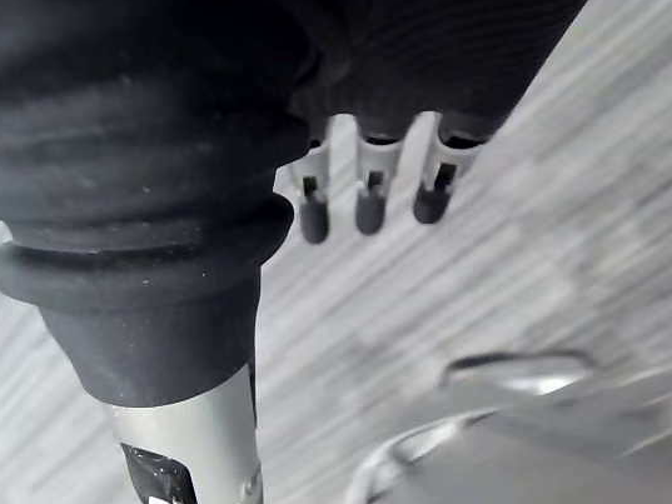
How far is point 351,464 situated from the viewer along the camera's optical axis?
0.553 m

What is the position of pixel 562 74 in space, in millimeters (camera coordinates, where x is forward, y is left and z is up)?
(518, -303, 237)

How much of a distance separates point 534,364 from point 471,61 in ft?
1.616

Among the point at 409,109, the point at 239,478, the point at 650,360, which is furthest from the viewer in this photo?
the point at 650,360

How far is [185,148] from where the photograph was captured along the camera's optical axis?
0.044 metres

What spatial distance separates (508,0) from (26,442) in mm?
1163

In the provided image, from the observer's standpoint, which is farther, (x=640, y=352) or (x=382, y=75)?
(x=640, y=352)

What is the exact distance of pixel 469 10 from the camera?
0.235 feet

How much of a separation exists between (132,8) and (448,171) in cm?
14.6

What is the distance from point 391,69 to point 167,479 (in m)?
0.093

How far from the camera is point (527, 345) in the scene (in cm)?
48.6

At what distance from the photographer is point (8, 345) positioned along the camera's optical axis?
34.65 inches

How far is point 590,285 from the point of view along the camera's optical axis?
471mm

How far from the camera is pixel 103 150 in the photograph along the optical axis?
0.135ft

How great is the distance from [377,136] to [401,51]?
0.055 m

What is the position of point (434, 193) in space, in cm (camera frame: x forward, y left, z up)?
(17.6, -4.6, 2.7)

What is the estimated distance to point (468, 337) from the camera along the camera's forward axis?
0.515 metres

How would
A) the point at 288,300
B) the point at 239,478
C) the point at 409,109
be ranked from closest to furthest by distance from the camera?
the point at 239,478 < the point at 409,109 < the point at 288,300

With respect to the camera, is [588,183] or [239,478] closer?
[239,478]

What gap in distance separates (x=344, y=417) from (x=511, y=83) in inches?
21.89

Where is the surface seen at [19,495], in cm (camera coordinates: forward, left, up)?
(82.9, 73.3, -56.5)

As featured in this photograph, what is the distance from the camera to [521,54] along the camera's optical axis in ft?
0.288

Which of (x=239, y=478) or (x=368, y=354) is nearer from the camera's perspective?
(x=239, y=478)
